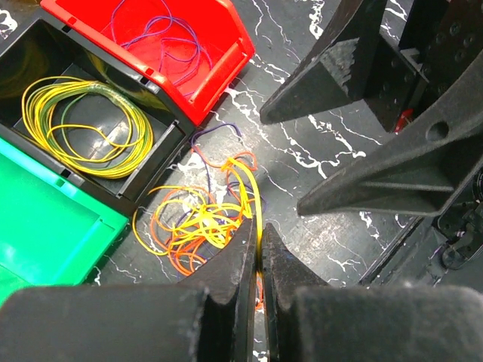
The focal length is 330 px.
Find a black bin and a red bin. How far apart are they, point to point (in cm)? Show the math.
Black bin: at (46, 50), depth ≈ 33.6 cm
Red bin: at (210, 15), depth ≈ 36.6 cm
Offset in the image plane ≈ 17.4 cm
Depth offset = 36.6 - 33.6 = 3.0 cm
Distance = sqrt(offset in the image plane^2 + depth offset^2) = sqrt(17.4^2 + 3.0^2) = 17.7 cm
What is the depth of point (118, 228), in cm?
32.8
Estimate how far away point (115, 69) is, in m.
0.313
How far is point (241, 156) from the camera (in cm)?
39.7
